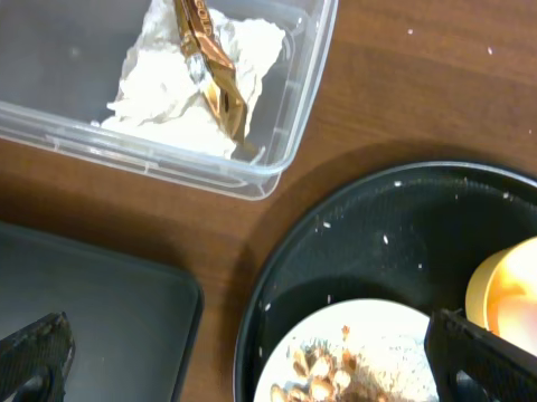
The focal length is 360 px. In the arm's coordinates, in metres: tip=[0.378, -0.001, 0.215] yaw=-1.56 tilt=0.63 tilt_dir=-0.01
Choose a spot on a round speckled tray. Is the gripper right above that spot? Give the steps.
Round speckled tray: pixel (394, 239)
Spot straight below the gripper: (248, 286)
Gap right in the picture: about 0.129 m
Gap up in the picture: about 0.041 m
Picture right, in the arm's axes = (cos(yaw), sin(yaw)) = (cos(-1.56), sin(-1.56)) = (0.011, -1.000)
Picture up, in the arm's axes = (-sin(yaw), cos(yaw)) = (1.000, 0.011)
Move = gap right * picture right + gap up * picture up = 0.129 * (0.011, -1.000) + 0.041 * (1.000, 0.011) = (0.042, -0.129) m
Target = tip + move = (0.378, -0.001) + (0.042, -0.129) = (0.420, -0.130) m
Distance to move = sqrt(0.042^2 + (-0.129)^2) = 0.136 m
Lined up (within 0.02 m)? 0.136 >= 0.02, so no
